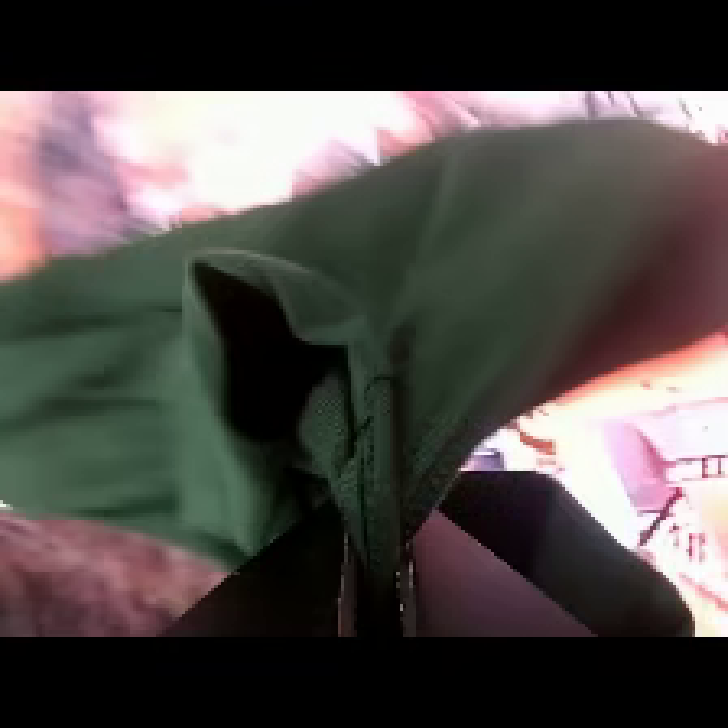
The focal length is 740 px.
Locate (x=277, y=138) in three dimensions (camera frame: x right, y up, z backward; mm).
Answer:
(-17, 117, -326)

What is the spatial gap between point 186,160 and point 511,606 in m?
0.308

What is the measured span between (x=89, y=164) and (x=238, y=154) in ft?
0.366

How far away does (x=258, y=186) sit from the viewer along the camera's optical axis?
338 mm

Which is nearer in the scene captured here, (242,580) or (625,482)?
(242,580)

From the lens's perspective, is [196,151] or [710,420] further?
[196,151]

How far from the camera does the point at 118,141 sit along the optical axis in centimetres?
39.0

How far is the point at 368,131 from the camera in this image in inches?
11.73

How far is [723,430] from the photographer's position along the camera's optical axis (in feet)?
0.791

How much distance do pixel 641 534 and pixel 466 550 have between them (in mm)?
163

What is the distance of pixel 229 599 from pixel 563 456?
7.68 inches

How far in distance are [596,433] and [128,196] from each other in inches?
10.41

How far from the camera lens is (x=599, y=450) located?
0.267 metres

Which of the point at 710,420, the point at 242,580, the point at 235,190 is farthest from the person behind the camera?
the point at 235,190

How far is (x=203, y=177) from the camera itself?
0.358 m

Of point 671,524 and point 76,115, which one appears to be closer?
point 671,524

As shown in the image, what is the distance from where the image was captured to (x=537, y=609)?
10.7 centimetres

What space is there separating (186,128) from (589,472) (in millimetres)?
242

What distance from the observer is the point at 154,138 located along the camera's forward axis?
0.374 meters

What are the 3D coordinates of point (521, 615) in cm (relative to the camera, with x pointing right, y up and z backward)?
(2.9, -3.0, -10.5)

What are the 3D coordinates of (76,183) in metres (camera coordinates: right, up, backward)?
(-0.134, 0.124, -0.417)

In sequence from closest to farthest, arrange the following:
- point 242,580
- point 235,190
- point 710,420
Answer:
point 242,580, point 710,420, point 235,190

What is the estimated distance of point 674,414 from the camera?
0.817 feet
